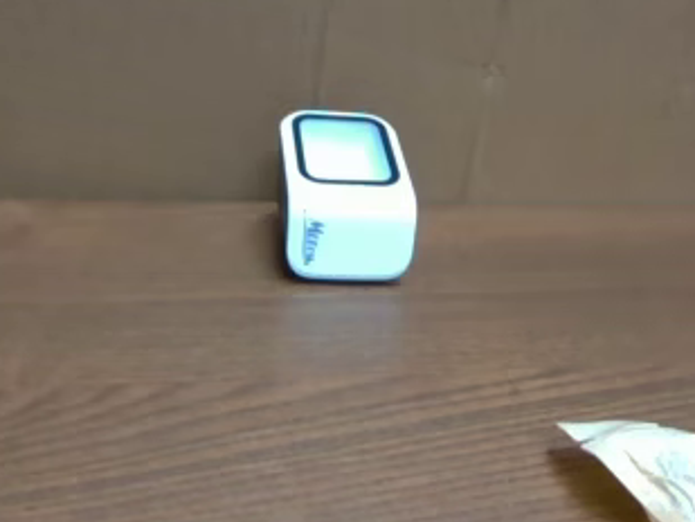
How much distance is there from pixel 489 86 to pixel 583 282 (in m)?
0.19

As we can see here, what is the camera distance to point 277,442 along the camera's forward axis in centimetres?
36.0

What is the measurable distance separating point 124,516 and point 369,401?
14.8 cm

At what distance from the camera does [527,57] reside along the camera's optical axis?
63.5 centimetres

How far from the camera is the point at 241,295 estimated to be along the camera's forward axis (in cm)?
48.4

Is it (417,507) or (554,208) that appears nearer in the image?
(417,507)

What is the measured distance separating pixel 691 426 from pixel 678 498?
4.65 inches

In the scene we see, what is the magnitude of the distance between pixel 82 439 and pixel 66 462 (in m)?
0.02

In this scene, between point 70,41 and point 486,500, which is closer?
point 486,500

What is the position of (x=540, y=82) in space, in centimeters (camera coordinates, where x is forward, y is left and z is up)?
(64.7, -16.4, 15.2)

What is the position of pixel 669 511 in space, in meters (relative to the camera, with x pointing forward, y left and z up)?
(0.317, -0.138, -0.108)

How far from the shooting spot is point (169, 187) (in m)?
0.61

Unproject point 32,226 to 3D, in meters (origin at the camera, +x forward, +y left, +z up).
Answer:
(0.539, 0.239, 0.027)

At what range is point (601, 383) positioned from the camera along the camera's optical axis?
0.45 metres

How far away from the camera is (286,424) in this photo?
0.37 metres

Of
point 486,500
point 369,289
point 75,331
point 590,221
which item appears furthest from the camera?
point 590,221

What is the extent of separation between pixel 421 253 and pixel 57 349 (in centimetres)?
28.8

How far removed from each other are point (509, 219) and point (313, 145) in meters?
0.22

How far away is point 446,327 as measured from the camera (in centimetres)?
48.0

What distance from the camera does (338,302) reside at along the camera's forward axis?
49.3 centimetres

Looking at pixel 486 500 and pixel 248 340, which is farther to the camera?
pixel 248 340

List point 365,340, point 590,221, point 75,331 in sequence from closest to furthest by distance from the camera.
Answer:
point 75,331
point 365,340
point 590,221

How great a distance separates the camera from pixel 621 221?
2.249 ft
